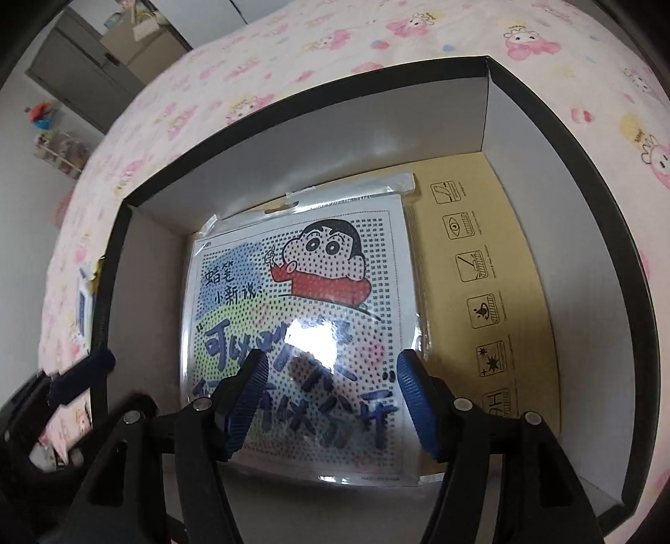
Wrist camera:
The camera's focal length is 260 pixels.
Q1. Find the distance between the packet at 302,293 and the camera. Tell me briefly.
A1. Seen from the camera, the packet at 302,293 lies at a depth of 15.4 cm.

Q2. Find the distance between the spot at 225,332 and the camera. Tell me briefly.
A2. Seen from the camera, the spot at 225,332 lies at a depth of 16.5 cm.

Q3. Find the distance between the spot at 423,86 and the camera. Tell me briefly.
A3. Seen from the camera, the spot at 423,86 lies at a depth of 10.8 cm.

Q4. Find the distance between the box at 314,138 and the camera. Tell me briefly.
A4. Seen from the camera, the box at 314,138 lies at a depth of 14.5 cm.

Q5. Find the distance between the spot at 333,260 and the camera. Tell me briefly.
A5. Seen from the camera, the spot at 333,260 lies at a depth of 15.3 cm.

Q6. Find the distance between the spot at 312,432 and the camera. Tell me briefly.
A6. Seen from the camera, the spot at 312,432 lies at a depth of 13.3 cm.

